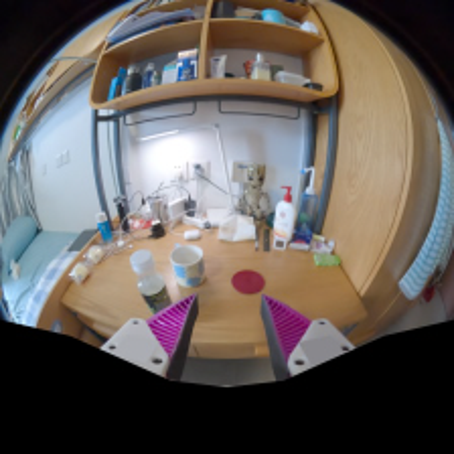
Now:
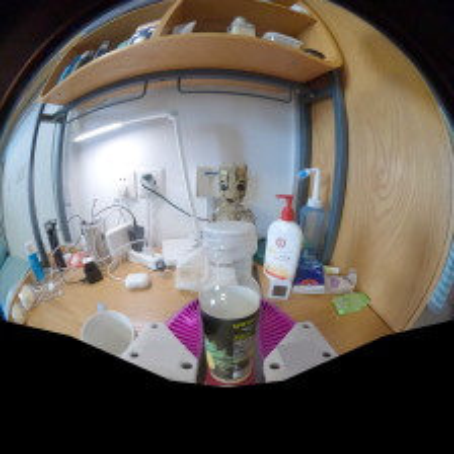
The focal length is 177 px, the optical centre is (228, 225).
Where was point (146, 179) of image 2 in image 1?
[196, 167]
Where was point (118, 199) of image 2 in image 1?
[174, 181]
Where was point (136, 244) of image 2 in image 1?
[190, 211]
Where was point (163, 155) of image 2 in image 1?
[208, 151]
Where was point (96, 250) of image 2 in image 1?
[158, 216]
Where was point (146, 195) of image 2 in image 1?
[196, 178]
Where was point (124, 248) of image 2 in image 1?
[181, 214]
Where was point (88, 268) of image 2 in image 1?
[155, 228]
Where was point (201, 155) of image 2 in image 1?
[235, 152]
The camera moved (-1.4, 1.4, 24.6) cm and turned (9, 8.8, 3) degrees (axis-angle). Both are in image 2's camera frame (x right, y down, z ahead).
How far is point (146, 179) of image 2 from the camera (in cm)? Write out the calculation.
Match in image 1: (196, 167)
Lens distortion: too large to triangulate
Depth by eye ~ 46.3 cm
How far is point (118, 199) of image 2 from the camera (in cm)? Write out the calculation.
Match in image 1: (174, 181)
Lens distortion: too large to triangulate
Depth by eye ~ 48.2 cm
